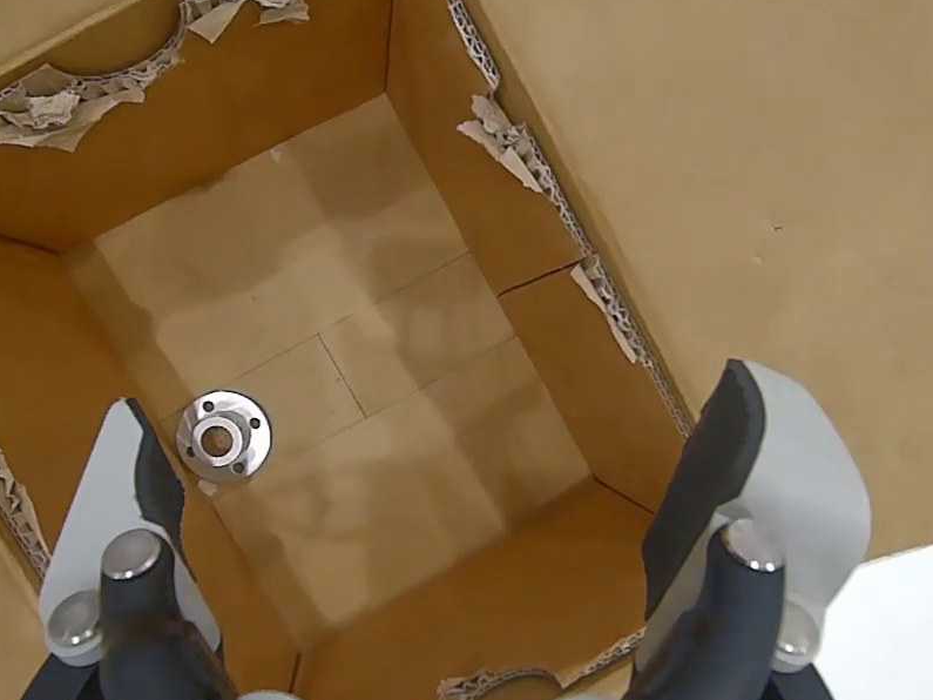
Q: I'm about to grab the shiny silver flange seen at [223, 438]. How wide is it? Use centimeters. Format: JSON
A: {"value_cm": 5.6}
